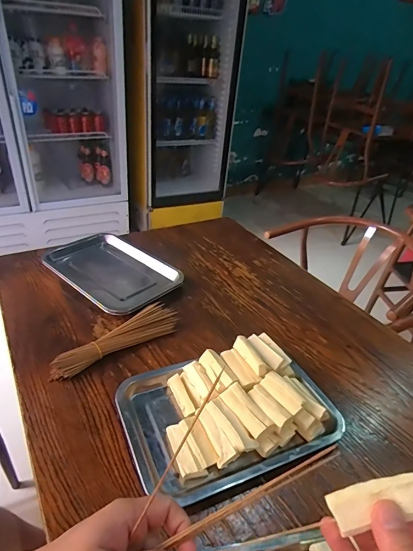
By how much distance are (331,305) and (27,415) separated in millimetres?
650

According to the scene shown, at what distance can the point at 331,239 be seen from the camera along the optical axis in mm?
2657

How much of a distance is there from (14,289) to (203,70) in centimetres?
205.9

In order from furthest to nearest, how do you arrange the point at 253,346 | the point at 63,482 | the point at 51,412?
the point at 253,346
the point at 51,412
the point at 63,482

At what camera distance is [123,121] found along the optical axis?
2108 mm

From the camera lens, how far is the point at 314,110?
8.485ft

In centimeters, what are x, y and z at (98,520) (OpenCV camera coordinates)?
(-8.6, 19.5, 25.5)

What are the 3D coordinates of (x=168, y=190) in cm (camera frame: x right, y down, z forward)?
(-25.2, -53.7, 227.8)

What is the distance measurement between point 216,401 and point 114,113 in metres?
1.993

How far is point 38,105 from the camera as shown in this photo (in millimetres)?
1793

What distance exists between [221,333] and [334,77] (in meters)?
2.402

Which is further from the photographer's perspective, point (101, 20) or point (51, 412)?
point (101, 20)

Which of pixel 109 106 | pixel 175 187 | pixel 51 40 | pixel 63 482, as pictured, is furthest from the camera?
pixel 175 187

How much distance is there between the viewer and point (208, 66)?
2.219 m

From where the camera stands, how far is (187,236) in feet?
3.519

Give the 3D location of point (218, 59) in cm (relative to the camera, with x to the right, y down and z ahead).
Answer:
(6.0, -124.1, 213.6)

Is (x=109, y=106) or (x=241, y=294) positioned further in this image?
(x=109, y=106)

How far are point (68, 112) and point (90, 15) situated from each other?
449mm

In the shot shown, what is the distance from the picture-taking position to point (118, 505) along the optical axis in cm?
26.9

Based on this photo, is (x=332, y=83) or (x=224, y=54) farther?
(x=332, y=83)

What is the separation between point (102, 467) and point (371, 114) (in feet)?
8.874

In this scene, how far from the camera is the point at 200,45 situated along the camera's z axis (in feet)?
7.087

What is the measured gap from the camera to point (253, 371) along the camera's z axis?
54.0cm
